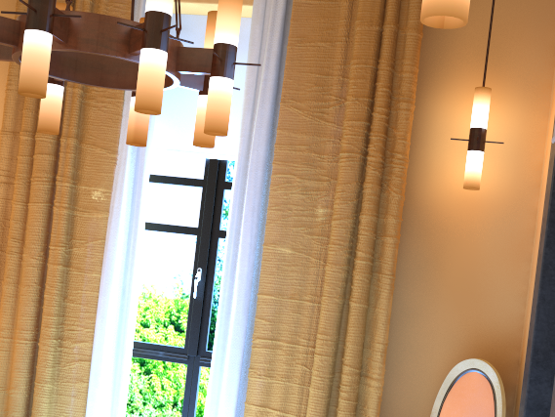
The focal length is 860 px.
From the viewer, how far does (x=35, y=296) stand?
502 cm

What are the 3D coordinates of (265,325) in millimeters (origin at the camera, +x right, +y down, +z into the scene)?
(-65, 655, 4810)

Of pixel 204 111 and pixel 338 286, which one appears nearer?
pixel 204 111

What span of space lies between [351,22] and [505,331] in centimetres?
189

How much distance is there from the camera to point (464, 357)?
4734 millimetres

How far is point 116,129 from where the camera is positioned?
200 inches

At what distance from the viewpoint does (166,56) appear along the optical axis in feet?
9.32

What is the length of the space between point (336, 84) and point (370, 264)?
1012 millimetres

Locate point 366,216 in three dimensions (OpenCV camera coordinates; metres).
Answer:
(0.48, 0.04, 4.68)

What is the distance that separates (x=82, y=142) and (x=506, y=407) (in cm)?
285

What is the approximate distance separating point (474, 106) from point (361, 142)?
62 cm

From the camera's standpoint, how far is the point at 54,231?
5.03 m

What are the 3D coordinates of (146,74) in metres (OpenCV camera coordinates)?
(-0.42, -0.43, 2.80)

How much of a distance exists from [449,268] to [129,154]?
6.36ft

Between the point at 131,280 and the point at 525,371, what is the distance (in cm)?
228

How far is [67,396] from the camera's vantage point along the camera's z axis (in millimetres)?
4998

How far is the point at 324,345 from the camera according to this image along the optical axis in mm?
4654

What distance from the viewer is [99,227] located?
5.04 metres

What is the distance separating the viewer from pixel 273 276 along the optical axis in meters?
4.82

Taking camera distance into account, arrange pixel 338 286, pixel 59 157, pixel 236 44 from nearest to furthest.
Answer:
1. pixel 236 44
2. pixel 338 286
3. pixel 59 157

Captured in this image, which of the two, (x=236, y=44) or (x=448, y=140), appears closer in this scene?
(x=236, y=44)

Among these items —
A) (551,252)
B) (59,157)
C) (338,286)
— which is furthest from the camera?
(59,157)
